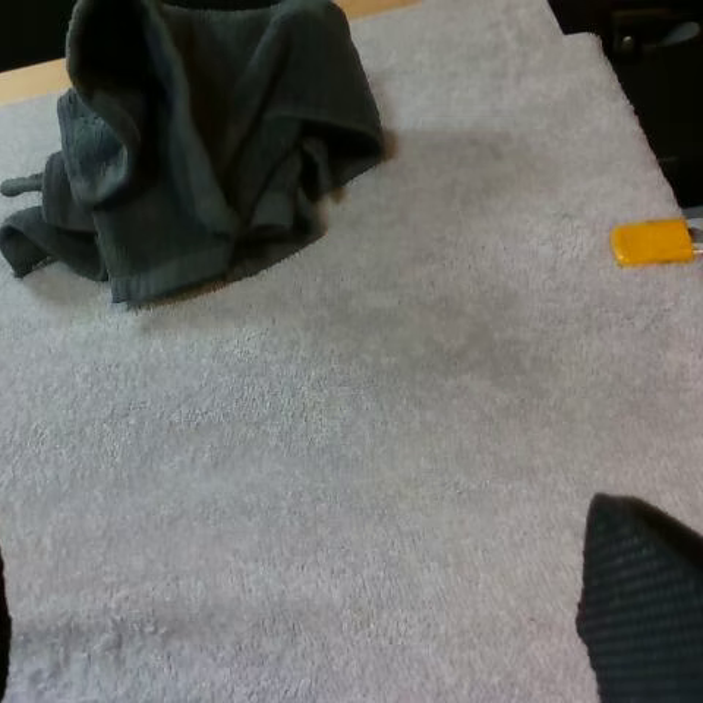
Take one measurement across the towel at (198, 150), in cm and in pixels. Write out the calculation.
Actual size: about 18.8 cm
Edge pixels: (62, 150), (382, 150)
Size in the image = 382 - 62 = 320 px
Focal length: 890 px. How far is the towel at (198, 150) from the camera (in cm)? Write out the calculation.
Depth = focal length * actual size / size in the image = 890 * 18.8 / 320 = 52.3 cm
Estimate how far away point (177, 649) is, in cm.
36.4
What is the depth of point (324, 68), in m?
0.502
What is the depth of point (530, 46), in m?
0.574
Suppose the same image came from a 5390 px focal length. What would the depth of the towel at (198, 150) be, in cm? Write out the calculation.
Depth = focal length * actual size / size in the image = 5390 * 18.8 / 320 = 316.7 cm
